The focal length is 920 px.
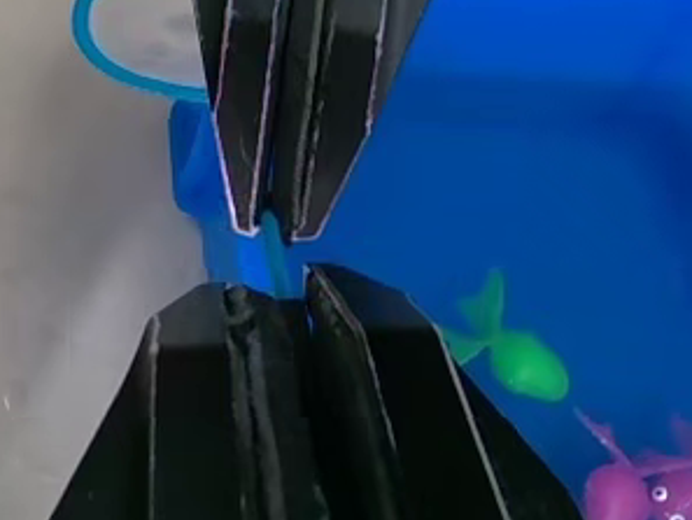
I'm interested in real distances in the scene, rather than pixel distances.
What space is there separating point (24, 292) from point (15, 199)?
30mm

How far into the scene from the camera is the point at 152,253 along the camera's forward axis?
260 millimetres

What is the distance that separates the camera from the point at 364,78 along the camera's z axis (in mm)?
109

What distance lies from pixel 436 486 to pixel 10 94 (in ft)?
0.799

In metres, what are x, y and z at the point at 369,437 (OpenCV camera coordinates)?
(0.002, 0.013, 0.068)

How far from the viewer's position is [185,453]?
64 millimetres

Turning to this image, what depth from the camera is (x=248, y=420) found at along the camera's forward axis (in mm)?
68

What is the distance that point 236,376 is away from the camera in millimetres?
71

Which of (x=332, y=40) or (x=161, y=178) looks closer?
(x=332, y=40)

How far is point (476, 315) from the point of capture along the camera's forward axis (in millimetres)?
261

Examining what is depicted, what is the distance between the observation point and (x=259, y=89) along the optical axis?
108 millimetres

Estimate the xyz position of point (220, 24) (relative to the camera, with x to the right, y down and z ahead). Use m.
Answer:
(-0.015, -0.028, 0.108)

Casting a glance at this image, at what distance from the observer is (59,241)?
0.255 m

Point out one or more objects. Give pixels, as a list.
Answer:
- net (138, 22)

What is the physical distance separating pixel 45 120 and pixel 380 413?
0.230 meters

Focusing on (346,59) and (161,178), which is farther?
(161,178)

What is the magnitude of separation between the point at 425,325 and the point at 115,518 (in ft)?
0.099
